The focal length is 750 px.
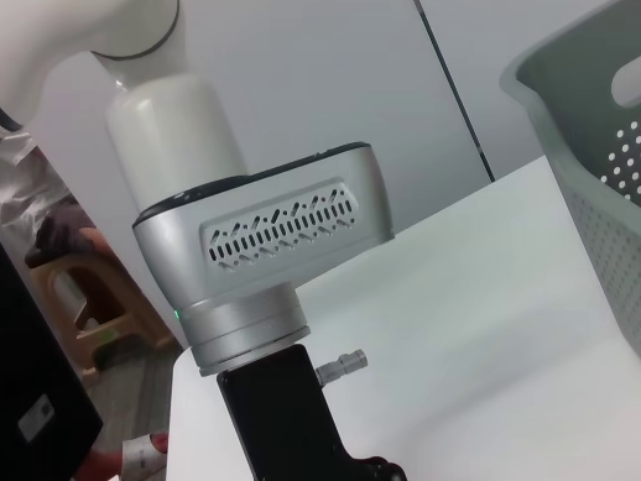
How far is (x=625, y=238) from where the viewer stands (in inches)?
13.50

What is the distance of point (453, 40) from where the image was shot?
0.739m

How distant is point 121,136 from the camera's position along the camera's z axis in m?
0.390

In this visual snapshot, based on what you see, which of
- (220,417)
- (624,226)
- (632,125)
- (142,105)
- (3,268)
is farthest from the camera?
(3,268)

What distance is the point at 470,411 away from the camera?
19.44 inches

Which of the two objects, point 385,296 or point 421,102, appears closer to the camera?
point 385,296

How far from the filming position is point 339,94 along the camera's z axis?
2.460ft

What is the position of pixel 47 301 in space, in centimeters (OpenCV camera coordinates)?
(-89.8, 20.0, 254.4)

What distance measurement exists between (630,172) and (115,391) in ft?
7.166

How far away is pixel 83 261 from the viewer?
8.188 ft

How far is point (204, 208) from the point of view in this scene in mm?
350

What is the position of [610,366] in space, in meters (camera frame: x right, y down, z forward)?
(0.182, 0.079, 0.466)

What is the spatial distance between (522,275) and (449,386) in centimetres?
12.3

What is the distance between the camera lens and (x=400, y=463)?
487 mm

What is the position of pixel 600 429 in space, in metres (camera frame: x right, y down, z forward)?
(0.162, 0.109, 0.429)

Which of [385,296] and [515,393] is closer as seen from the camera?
[515,393]

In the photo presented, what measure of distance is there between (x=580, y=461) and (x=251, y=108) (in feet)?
1.529

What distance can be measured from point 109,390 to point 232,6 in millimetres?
1963

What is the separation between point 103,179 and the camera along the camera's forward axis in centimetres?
75.2

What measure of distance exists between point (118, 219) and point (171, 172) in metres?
0.412

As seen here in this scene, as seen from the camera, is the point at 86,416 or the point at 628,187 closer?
the point at 628,187

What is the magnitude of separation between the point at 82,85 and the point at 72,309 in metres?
2.080

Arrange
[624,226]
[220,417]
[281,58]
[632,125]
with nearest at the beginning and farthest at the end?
[624,226] < [632,125] < [220,417] < [281,58]
